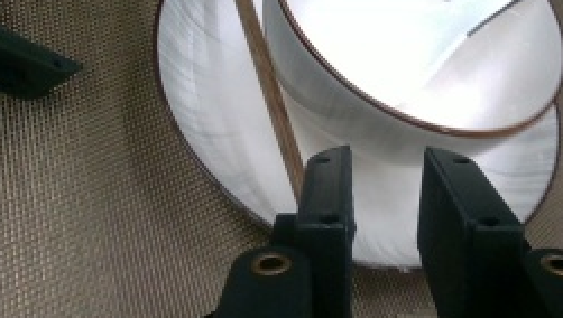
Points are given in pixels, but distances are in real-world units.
The straight-line distance between point <229, 27> and point <140, 117> is 6cm.
Point <463, 27> sits 19cm from the camera.
Checking point <140, 117> against point <34, 229>, the one with less depth is point <34, 229>.
The camera sees point <362, 294> at a depth of 19cm.
The segment joining point <34, 229> and point <162, 142> has a length of 6cm.
The segment joining point <238, 113> and point <463, 27> has a length of 10cm.
